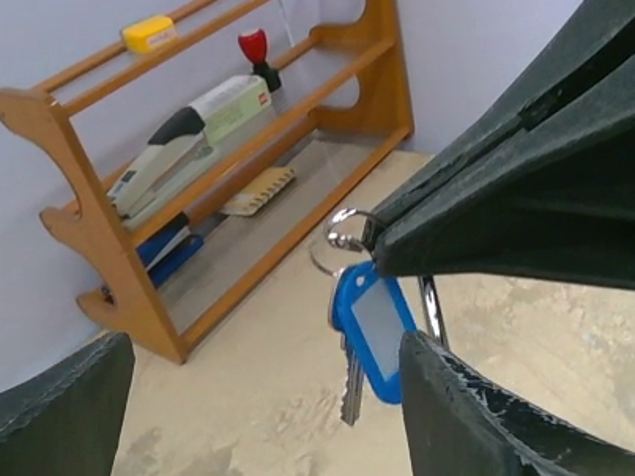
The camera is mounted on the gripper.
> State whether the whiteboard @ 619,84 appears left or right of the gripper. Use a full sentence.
I'd need a view that shows the whiteboard, and this one doesn't.
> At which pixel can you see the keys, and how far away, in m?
372,333, 0.167 metres
